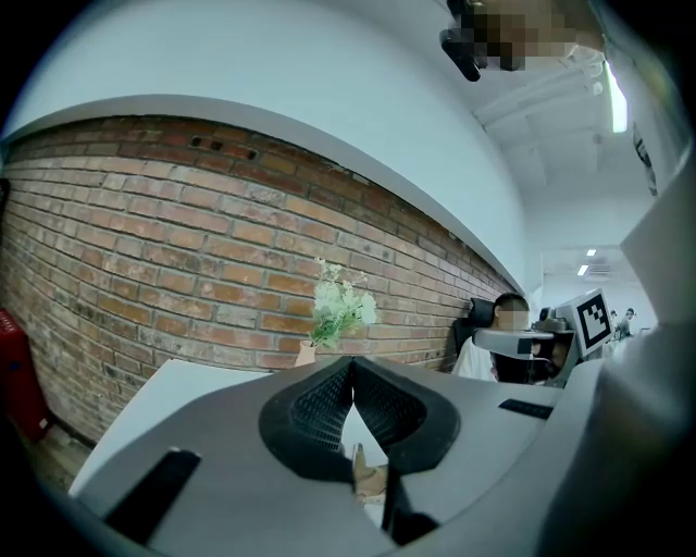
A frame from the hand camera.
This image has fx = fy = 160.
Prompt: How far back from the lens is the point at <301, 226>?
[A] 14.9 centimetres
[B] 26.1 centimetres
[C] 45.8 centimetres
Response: C

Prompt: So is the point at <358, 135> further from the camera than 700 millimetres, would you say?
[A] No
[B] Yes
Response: A

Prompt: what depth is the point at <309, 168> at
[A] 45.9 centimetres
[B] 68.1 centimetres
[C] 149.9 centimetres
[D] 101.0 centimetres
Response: A

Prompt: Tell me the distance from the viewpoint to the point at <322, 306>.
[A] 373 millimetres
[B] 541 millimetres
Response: A

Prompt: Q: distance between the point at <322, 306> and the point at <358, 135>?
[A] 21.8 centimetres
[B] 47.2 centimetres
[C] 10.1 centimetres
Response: B

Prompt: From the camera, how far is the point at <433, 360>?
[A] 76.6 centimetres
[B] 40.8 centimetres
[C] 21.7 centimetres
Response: A

